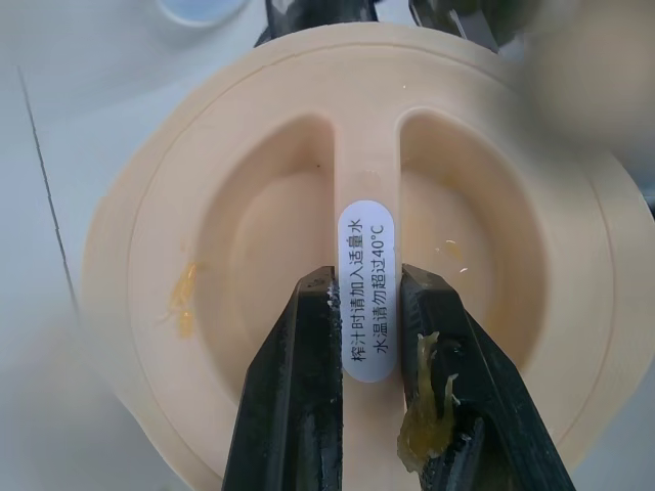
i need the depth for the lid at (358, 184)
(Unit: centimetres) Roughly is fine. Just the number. 10
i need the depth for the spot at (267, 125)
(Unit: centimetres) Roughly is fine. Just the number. 11
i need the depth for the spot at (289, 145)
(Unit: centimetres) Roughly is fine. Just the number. 12
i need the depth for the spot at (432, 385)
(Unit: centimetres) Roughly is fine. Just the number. 7
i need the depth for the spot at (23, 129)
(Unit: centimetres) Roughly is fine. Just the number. 30
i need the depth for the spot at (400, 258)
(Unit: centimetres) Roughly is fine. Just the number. 9
